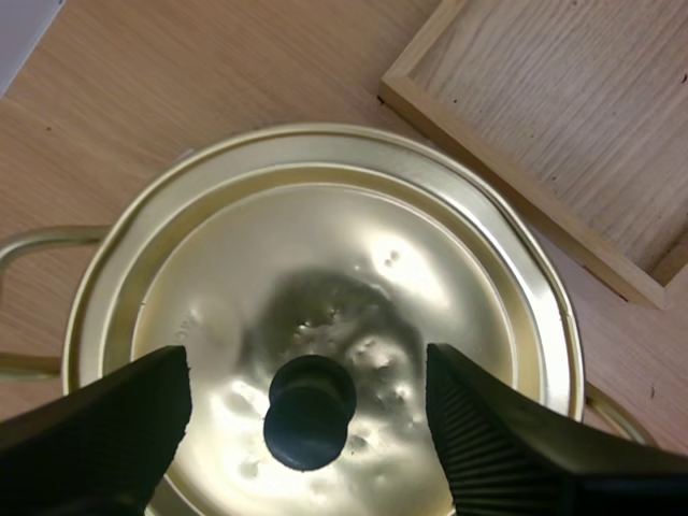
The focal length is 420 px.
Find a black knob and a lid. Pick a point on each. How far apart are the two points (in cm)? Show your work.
Black knob: at (312, 409), depth: about 11.3 cm
Lid: at (345, 244), depth: about 13.8 cm
Offset in the image plane: about 4.6 cm
Depth offset = 13.8 - 11.3 = 2.5 cm
Distance = sqrt(offset in the image plane^2 + depth offset^2) = sqrt(4.6^2 + 2.5^2) = 5.2 cm
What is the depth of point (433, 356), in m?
0.114
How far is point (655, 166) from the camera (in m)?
0.193
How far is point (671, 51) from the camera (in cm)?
18.8
